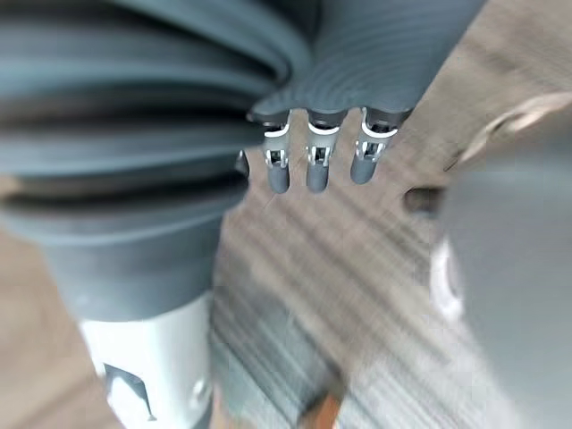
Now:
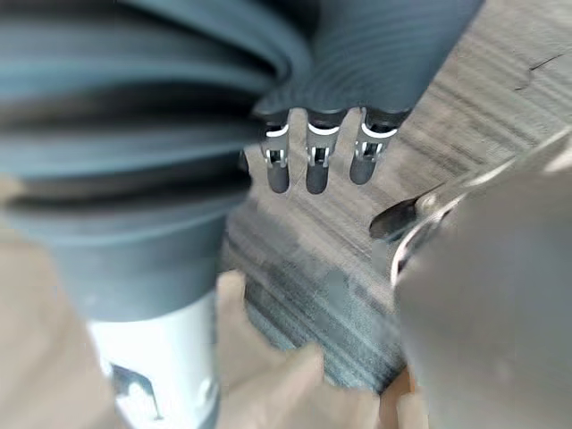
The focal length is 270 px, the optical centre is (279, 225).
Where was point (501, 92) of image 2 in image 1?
[441, 155]
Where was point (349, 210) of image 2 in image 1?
[290, 247]
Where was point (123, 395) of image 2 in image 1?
on the gripper
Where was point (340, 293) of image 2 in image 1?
[274, 323]
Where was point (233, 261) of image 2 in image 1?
hidden
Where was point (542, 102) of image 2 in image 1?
hidden
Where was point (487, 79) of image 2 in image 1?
[430, 140]
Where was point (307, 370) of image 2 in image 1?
hidden
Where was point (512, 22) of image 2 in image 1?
[465, 84]
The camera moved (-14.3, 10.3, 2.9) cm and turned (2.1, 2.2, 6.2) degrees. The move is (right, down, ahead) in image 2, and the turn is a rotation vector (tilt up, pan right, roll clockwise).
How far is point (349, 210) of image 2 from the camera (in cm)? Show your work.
In image 1: (290, 247)
Lens distortion: small
Corrected for the turn = (290, 247) rotated by (-2.1, -2.2, -6.2) degrees = (283, 256)
Disparity in x = 283 − 349 = -66 px
Pixels from centre = 283 − 279 = 4 px
Depth = (focal length × move right − pixels from centre × move ahead) / disparity = (270 × (-14.3) − 4 × 2.9) / (-66) = (-3861 − 11.6) / (-66) = -3872.6 / (-66) = 58.7 cm
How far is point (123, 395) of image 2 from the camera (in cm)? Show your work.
In image 1: it moves with the camera, so can't triangulate
Depth ≈ 7.5 cm
